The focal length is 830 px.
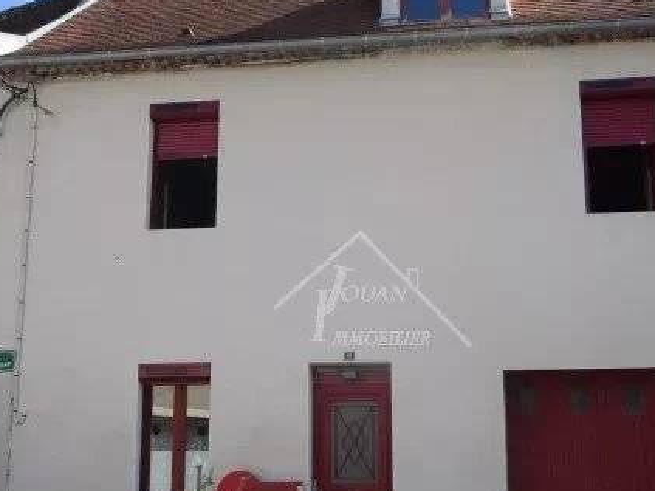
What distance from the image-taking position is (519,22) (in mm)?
8527

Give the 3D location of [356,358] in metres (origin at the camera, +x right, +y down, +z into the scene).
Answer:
(0.29, 1.12, 8.20)

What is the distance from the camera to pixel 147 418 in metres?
8.67

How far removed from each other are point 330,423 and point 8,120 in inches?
195

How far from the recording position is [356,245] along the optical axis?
844cm

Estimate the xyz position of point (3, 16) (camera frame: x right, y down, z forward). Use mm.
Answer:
(-4770, -3373, 12777)

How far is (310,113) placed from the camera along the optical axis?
350 inches

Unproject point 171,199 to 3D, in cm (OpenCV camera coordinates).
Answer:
(-181, -53, 981)

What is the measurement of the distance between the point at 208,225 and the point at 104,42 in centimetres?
236

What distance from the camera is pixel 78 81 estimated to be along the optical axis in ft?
31.2

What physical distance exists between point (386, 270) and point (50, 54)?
438cm

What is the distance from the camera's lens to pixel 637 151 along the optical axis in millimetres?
8806

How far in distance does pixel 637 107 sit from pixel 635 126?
20cm

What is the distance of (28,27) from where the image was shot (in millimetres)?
11548

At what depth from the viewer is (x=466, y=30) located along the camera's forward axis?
854 centimetres

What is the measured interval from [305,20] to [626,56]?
3598 millimetres

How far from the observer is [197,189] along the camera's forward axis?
32.4ft

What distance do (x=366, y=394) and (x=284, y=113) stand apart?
3.08 m
